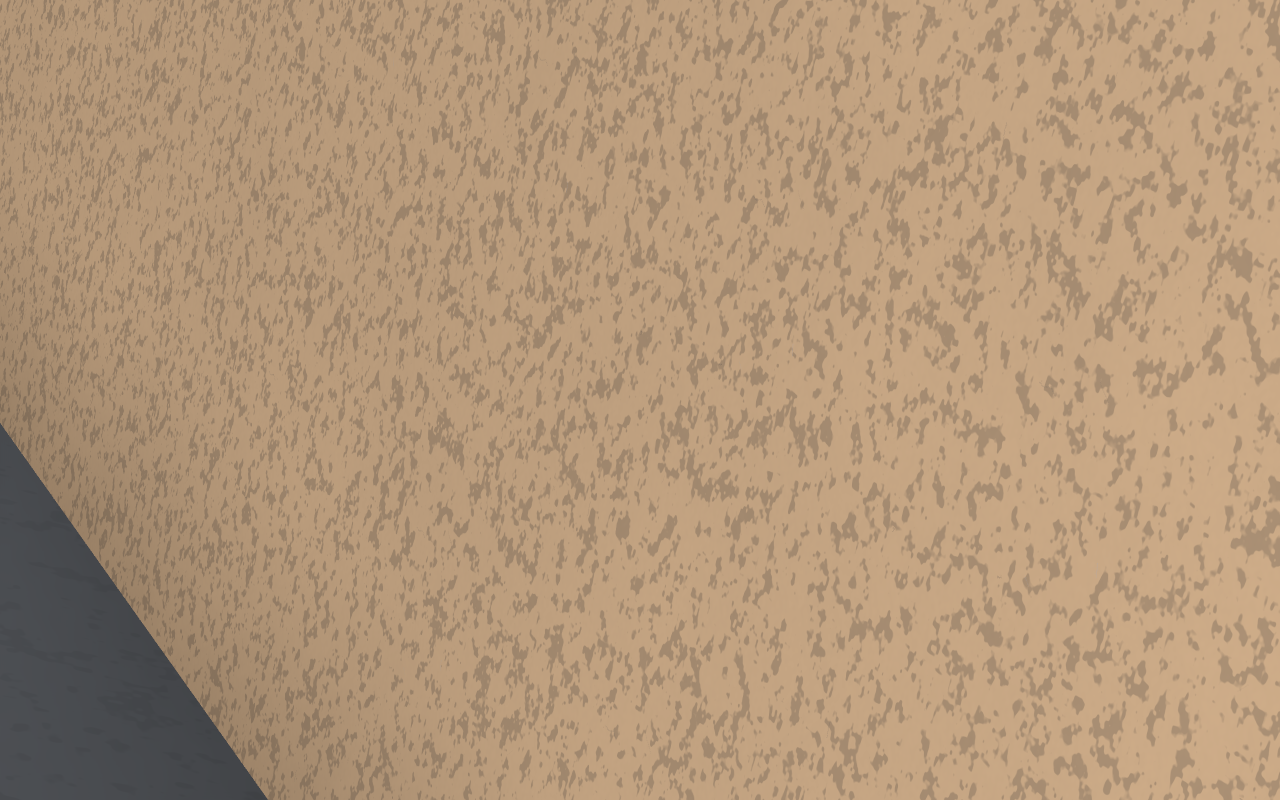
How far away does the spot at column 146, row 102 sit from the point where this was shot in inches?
Looks like 20.4 inches.
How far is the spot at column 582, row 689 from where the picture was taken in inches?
Somewhere near 14.3 inches.
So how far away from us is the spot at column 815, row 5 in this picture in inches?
It's 13.3 inches away.
